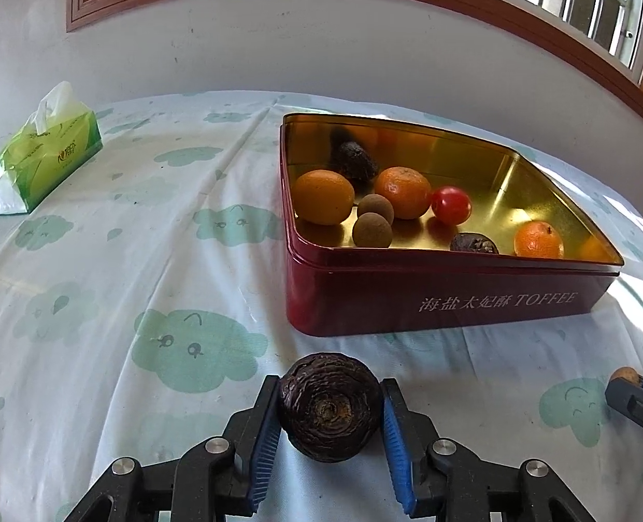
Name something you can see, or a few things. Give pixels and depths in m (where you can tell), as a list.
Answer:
- brown fruit (625,375)
- green tissue pack (43,155)
- red tomato (451,205): 0.213 m
- red toffee tin (432,305): 0.140 m

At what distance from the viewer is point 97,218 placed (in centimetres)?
20.0

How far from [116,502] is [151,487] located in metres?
0.013

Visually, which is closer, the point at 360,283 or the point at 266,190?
the point at 360,283

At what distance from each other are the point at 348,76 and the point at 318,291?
57.9 cm

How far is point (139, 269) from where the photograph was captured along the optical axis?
165mm

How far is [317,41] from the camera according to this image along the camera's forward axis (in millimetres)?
514

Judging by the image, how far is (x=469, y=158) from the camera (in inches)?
10.92

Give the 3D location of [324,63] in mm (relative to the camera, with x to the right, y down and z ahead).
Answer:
(2, -393, 543)

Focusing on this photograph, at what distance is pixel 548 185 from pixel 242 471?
30.8 cm

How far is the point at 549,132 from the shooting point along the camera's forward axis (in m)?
0.549

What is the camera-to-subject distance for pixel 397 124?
0.827ft

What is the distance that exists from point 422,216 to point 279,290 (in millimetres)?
130

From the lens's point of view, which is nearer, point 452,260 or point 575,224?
point 452,260

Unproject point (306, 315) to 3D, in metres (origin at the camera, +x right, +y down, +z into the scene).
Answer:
(-0.006, 0.023, 0.137)

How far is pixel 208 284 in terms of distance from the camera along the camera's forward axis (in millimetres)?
162

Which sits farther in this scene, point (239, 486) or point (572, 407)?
point (572, 407)

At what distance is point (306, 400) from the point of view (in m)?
0.096
